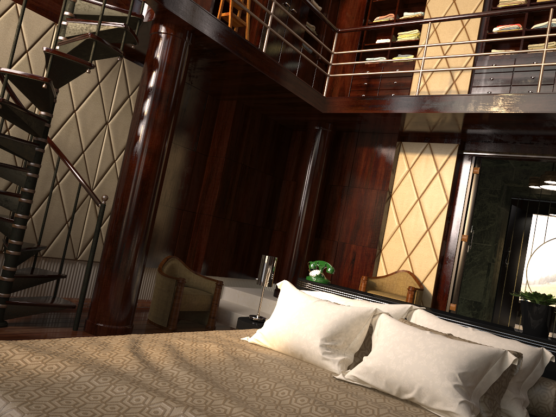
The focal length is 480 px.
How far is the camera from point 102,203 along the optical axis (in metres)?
3.30

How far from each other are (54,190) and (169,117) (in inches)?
46.0

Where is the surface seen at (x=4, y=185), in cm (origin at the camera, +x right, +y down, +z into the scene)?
(-197, -17, 347)

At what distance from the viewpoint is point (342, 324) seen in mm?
1964

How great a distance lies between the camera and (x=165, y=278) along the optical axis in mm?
3891

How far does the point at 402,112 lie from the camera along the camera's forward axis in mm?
4316

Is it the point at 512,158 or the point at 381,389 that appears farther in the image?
the point at 512,158

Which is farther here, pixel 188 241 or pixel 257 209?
pixel 257 209

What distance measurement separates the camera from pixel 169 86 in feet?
11.1

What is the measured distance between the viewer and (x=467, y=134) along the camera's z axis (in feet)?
15.0

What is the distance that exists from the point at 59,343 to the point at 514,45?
16.6ft

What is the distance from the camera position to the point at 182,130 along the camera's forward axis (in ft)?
15.6

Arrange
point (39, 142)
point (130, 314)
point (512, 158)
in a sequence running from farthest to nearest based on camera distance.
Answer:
1. point (512, 158)
2. point (130, 314)
3. point (39, 142)

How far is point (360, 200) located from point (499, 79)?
5.85 ft

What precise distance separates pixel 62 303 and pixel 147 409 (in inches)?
92.4

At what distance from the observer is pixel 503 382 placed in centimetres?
178

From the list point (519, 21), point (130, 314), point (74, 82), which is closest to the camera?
point (130, 314)

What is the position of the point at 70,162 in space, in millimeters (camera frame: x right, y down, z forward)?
(-1658, -371, 3853)

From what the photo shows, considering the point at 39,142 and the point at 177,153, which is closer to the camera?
the point at 39,142

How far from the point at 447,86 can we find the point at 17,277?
13.8 feet

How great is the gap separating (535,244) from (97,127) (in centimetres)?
515

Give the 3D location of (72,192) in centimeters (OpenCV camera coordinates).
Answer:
(-166, -13, 390)

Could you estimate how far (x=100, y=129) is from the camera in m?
4.03
